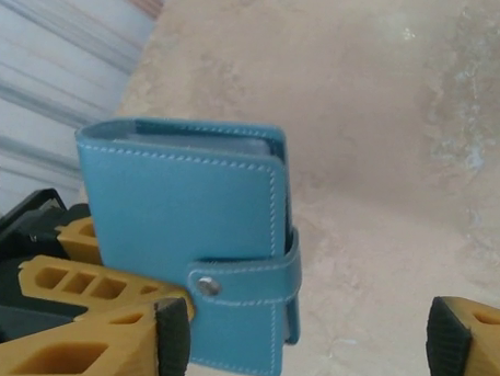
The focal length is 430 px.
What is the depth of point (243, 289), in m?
0.16
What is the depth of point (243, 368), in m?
0.18
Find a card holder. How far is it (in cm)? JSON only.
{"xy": [189, 196], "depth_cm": 14.5}
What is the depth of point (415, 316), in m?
0.31
